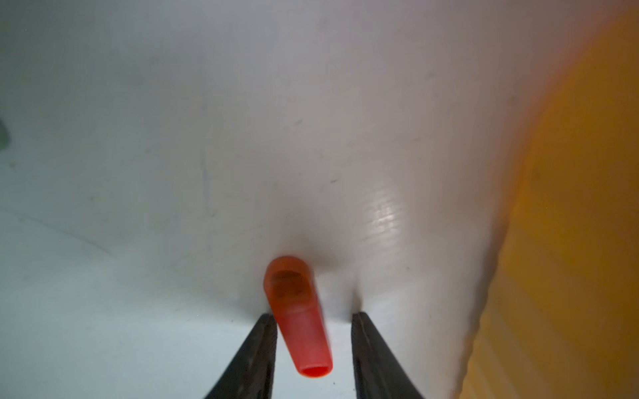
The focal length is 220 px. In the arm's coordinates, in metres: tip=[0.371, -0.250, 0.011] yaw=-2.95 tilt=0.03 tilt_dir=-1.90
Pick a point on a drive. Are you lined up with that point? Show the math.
Drive: at (297, 317)
Where the gripper would land: (317, 323)
Gap right in the picture ≈ -0.008 m
Gap up in the picture ≈ 0.012 m
Picture right, in the arm's axes = (cos(yaw), sin(yaw)) = (cos(-2.95), sin(-2.95)) = (-0.982, -0.190)
Picture up, in the arm's axes = (-sin(yaw), cos(yaw)) = (0.190, -0.982)
Move = gap right * picture right + gap up * picture up = -0.008 * (-0.982, -0.190) + 0.012 * (0.190, -0.982) = (0.010, -0.010) m
New position = tip + move = (0.371, -0.250) + (0.010, -0.010) = (0.381, -0.260) m
Length of the move = sqrt(0.010^2 + (-0.010)^2) = 0.014 m
Lined up (within 0.02 m)? 0.014 < 0.02, so yes
